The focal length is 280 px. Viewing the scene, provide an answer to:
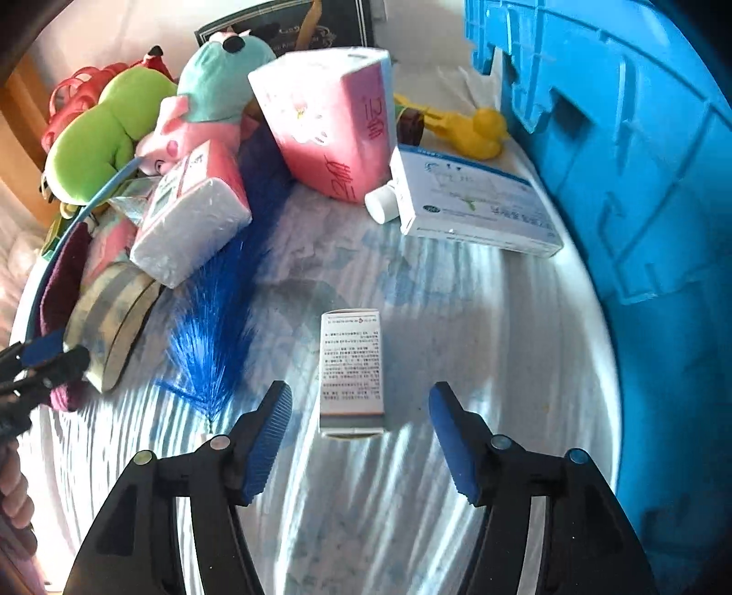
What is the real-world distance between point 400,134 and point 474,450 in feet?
0.758

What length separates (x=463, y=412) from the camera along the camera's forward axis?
87 mm

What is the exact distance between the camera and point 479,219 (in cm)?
14.6

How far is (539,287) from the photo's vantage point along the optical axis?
16.1 centimetres

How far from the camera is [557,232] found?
0.528 feet

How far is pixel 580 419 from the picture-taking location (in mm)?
124

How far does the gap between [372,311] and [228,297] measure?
0.089m

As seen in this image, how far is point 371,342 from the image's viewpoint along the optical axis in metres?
0.130

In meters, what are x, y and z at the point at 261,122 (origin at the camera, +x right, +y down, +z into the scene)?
(-0.109, -0.208, 0.245)

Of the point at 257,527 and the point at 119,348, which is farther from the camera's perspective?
the point at 119,348

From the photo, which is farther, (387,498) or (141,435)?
(141,435)

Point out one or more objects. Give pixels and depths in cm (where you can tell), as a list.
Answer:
- blue crate (618, 160)
- small white carton (351, 373): 12.4 cm
- striped cloth (320, 527): 11.9 cm
- bigger white-and-blue medicine box (476, 206): 15.0 cm
- blue feathery brush (215, 330): 14.6 cm

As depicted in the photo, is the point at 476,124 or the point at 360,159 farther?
the point at 476,124

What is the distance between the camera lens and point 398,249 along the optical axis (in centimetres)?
18.5

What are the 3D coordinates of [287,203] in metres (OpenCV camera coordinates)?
(-0.060, -0.089, 0.214)

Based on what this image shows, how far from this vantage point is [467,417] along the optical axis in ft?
0.278

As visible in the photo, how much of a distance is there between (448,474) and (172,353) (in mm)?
198

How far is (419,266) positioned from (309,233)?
83 millimetres
